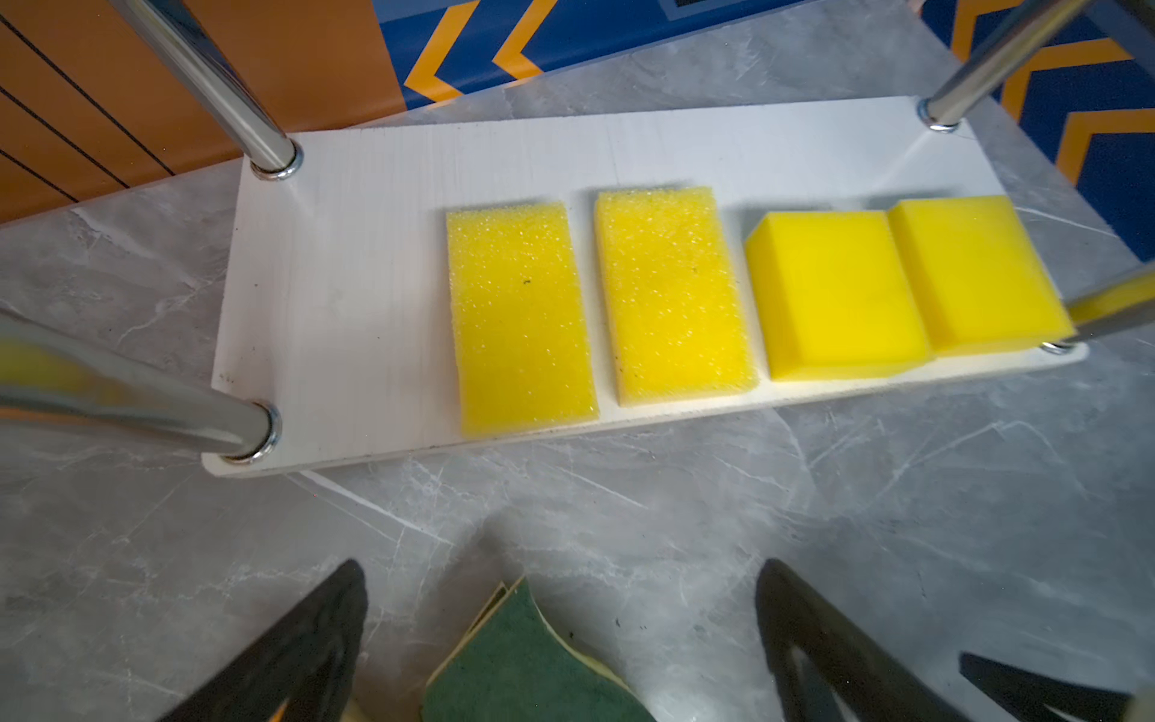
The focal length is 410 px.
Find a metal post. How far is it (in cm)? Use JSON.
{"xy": [238, 103], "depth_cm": 21.1}
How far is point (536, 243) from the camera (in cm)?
21.9
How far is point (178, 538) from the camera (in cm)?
24.4
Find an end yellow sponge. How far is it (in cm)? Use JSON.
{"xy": [980, 284], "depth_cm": 22.2}
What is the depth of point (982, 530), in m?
0.273
